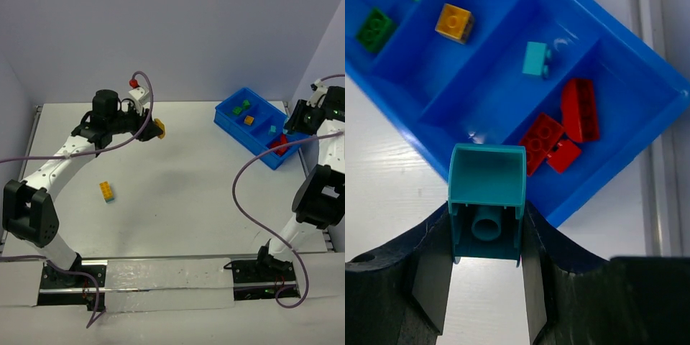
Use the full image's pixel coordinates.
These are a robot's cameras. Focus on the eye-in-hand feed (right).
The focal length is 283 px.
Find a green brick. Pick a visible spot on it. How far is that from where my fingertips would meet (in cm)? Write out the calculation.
Where the fingertips would meet: at (487, 206), depth ≈ 14.9 cm
Green brick: at (375, 29), depth ≈ 34.4 cm
Forward = object depth − fingertip depth = 34.4 − 14.9 = 19.5 cm
Right of the fingertips ≈ -14.5 cm
Down from the fingertips ≈ -19.3 cm
Straight-line distance = √(forward² + right² + down²) = √(19.5² + (-14.5)² + (-19.3)²) = 31.0 cm
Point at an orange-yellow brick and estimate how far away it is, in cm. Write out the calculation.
Position in the image: (453, 22)
Edge pixels: (439, 16), (471, 29)
Size in pixels = √((471 − 439)² + (29 − 16)²) = 35 px
Real size ≈ 3.8 cm
Distance = focal length × real size / size in pixels = 283 × 3.8 / 35 = 30.7 cm
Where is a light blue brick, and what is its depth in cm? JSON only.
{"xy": [486, 193], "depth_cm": 12.5}
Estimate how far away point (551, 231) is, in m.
0.099
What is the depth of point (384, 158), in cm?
38.3
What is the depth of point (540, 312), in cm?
7.0
